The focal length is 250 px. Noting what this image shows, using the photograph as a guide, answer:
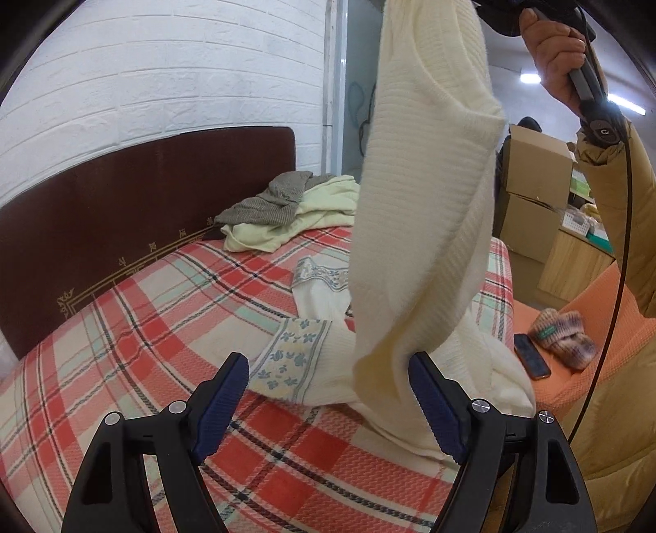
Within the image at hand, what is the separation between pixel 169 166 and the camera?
1.213 ft

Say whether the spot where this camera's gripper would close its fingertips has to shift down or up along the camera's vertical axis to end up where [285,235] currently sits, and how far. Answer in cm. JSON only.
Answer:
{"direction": "up", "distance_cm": 12.7}

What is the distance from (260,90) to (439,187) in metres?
0.653

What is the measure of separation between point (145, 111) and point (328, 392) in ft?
1.769

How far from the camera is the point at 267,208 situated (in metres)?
0.456

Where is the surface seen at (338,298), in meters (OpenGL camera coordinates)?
(0.014, -0.017, -0.341)

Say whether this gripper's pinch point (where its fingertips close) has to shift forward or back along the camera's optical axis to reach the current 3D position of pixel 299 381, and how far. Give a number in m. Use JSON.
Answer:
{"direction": "forward", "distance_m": 0.093}

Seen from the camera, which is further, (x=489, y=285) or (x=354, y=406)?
(x=489, y=285)

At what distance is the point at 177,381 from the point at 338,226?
0.443 m

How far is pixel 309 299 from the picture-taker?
325 mm

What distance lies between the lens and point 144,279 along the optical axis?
351 millimetres

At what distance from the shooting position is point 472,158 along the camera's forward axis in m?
0.065

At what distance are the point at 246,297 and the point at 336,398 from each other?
19.0 cm

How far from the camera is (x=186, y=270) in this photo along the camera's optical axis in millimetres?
372

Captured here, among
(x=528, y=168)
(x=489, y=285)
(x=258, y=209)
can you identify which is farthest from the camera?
(x=528, y=168)

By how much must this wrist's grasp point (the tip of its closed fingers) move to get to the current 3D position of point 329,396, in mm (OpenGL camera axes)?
(1, -62, -78)

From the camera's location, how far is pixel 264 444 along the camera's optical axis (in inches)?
6.73

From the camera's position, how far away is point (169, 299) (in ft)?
1.021

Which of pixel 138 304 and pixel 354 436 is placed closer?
pixel 354 436

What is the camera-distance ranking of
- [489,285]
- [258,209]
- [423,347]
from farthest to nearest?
[258,209]
[489,285]
[423,347]

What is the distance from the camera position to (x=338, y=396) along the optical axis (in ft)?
0.677

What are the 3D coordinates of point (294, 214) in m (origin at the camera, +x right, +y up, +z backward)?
(-0.063, 0.131, -0.448)

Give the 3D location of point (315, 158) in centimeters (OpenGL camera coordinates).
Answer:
(-4.4, 44.1, -79.3)

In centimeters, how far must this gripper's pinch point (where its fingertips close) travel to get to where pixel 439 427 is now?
7.2

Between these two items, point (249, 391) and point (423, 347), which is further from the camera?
point (249, 391)

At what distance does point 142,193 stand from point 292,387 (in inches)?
16.43
